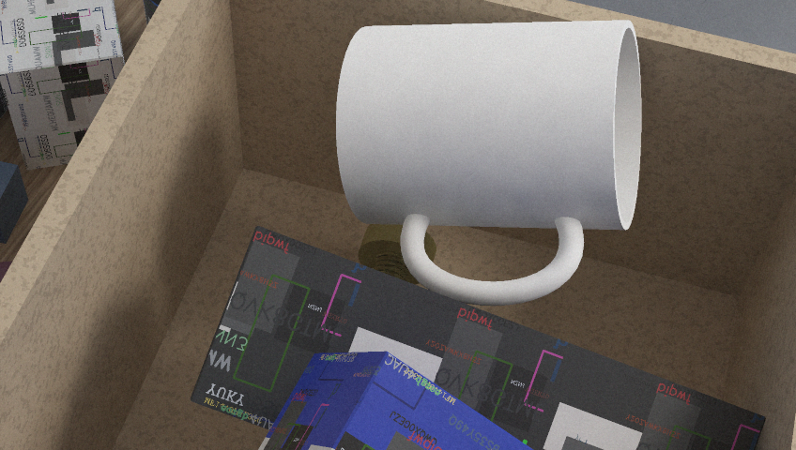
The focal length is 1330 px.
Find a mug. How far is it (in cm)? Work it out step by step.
Location: (492, 138)
Edge pixels: (486, 24), (493, 305)
Apparent size = √((493 − 486)² + (305 − 24)²) = 281 px
True size ≈ 11.6 cm
Distance from the camera = focal length × true size / apparent size = 1330 × 11.6 / 281 = 54.9 cm
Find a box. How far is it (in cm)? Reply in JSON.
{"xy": [450, 349], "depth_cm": 51.0}
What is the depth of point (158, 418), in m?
0.64
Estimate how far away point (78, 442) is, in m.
0.58
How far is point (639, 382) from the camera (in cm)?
51.6
